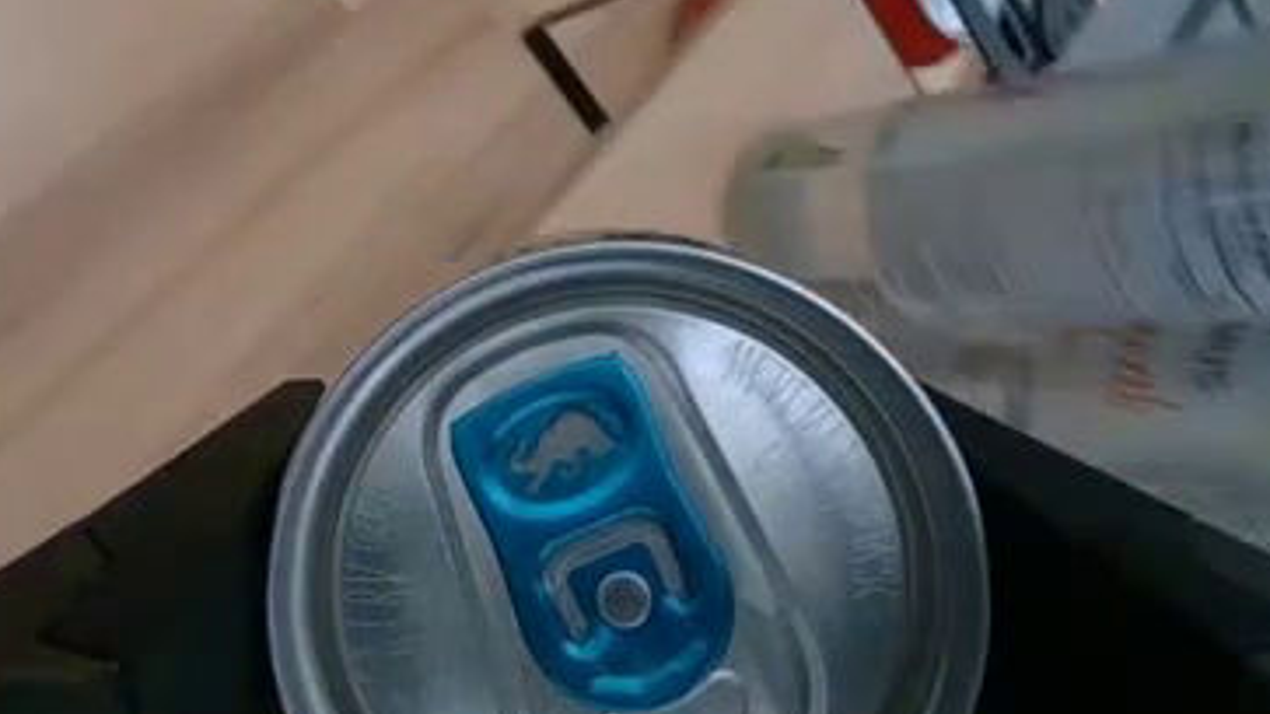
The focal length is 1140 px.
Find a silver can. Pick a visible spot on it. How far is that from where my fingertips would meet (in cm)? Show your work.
Where the fingertips would meet: at (610, 419), depth ≈ 10.9 cm
Silver can: at (631, 547), depth ≈ 8.0 cm
Forward = object depth − fingertip depth = 8.0 − 10.9 = -2.9 cm
Right of the fingertips ≈ -0.1 cm
Down from the fingertips ≈ 0.4 cm
Distance = √(forward² + right² + down²) = √((-2.9)² + (-0.1)² + 0.4²) = 2.9 cm
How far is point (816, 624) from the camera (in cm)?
8.0
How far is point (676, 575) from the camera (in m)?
0.080
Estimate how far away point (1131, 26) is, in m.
2.304
